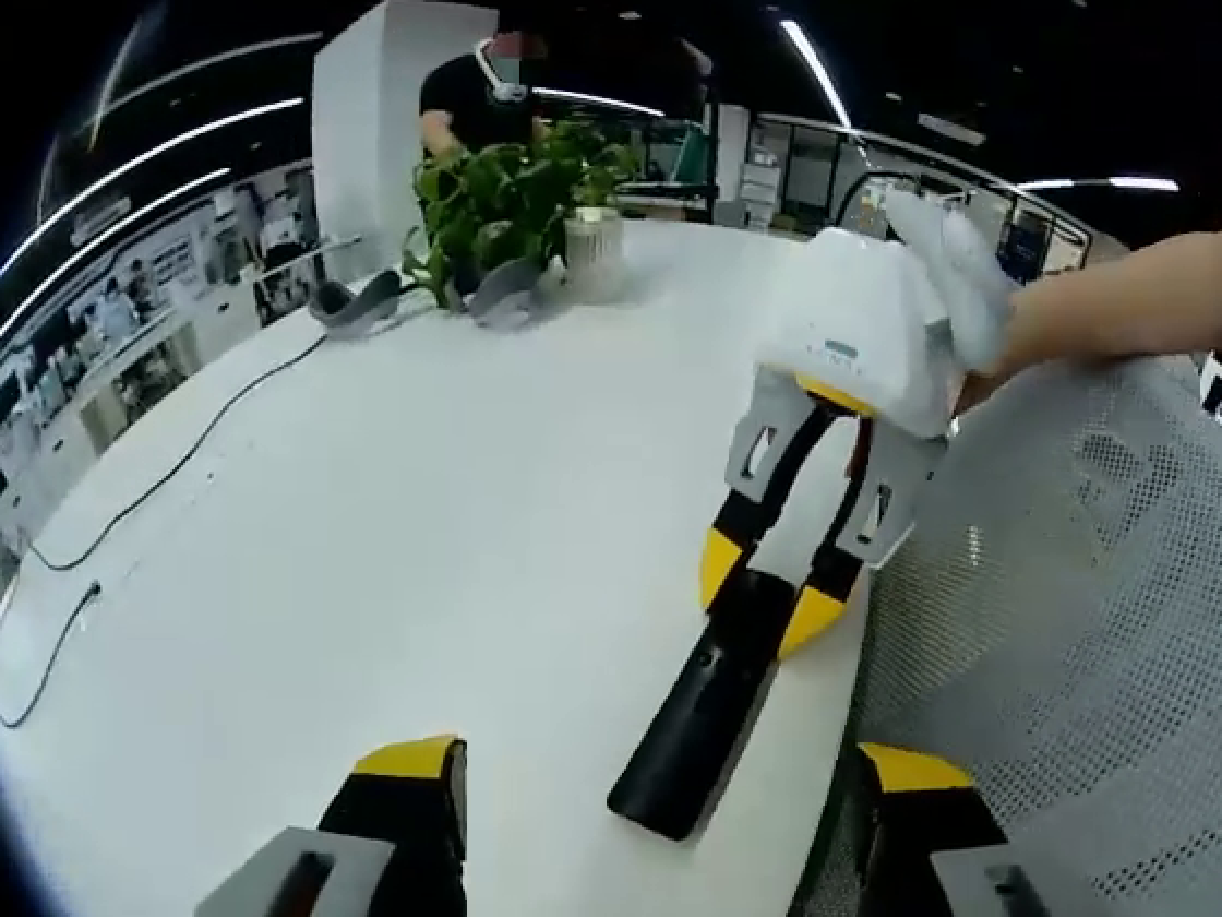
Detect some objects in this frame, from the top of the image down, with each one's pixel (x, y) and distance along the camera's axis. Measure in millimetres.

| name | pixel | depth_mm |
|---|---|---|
| green potted plant | [494, 217] | 513 |
| white ribbed pot | [594, 256] | 556 |
| gray device | [341, 311] | 492 |

